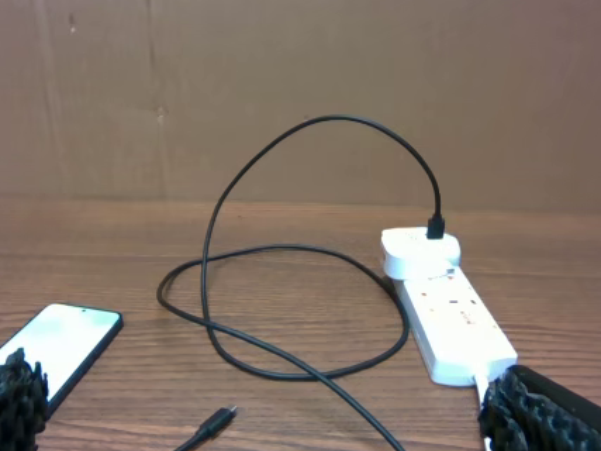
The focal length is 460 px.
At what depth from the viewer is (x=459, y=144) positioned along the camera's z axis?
61.0cm

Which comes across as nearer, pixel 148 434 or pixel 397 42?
pixel 148 434

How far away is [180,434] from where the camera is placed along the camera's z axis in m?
0.30

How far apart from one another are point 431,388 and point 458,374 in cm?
2.2

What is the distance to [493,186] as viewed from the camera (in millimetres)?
634

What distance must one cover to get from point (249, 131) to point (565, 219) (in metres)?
0.43

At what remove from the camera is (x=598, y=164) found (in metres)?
0.62

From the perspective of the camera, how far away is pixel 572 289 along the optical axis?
1.533 feet

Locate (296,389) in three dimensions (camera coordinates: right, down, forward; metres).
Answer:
(-0.003, 0.120, 0.335)

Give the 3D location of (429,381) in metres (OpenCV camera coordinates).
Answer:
(0.097, 0.116, 0.348)

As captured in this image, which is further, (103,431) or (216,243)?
(216,243)

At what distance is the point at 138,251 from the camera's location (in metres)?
0.50

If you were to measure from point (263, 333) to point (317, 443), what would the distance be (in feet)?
0.37

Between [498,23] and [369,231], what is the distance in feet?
0.95

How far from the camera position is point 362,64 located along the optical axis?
566mm

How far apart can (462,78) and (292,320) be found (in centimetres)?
37.8

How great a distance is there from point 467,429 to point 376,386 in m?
0.07

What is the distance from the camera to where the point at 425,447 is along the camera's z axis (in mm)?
297

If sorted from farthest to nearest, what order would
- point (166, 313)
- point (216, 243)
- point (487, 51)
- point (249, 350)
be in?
point (487, 51) → point (216, 243) → point (166, 313) → point (249, 350)

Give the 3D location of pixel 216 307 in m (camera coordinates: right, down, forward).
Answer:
(-0.078, 0.076, 0.419)

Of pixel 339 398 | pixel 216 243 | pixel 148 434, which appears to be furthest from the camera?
pixel 216 243

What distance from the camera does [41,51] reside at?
1.819 ft

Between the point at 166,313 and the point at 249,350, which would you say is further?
the point at 166,313
